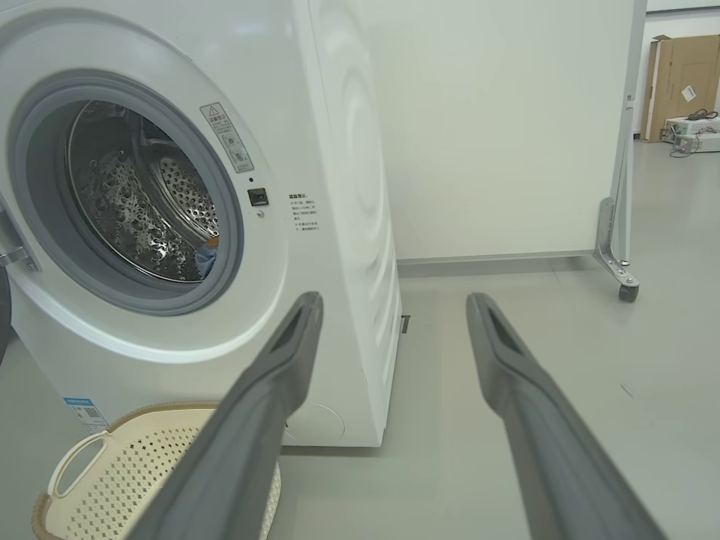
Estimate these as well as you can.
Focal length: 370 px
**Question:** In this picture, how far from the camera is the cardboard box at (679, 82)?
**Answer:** About 231.3 centimeters from the camera.

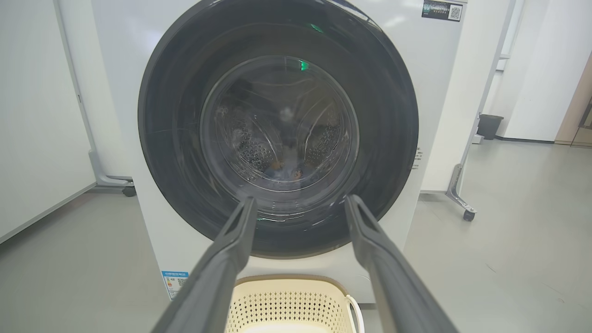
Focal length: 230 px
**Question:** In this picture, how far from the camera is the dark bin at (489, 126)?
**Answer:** About 236.8 centimeters from the camera.

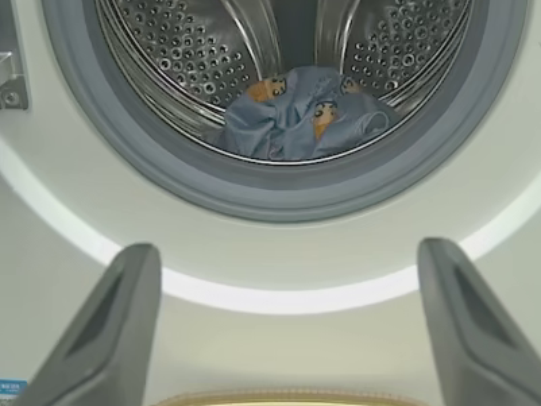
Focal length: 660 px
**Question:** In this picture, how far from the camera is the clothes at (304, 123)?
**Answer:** About 47.3 centimeters from the camera.

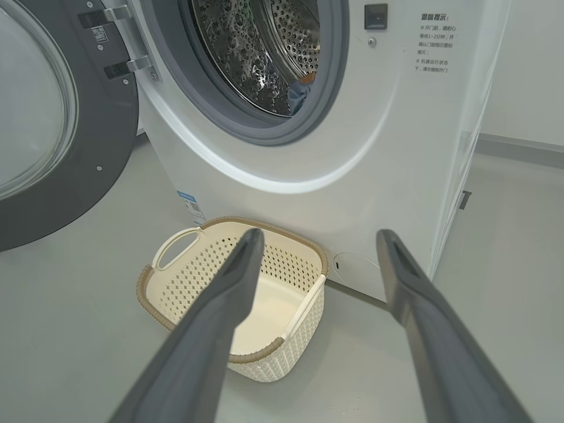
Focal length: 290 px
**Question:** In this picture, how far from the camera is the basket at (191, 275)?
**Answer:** About 55.8 centimeters from the camera.

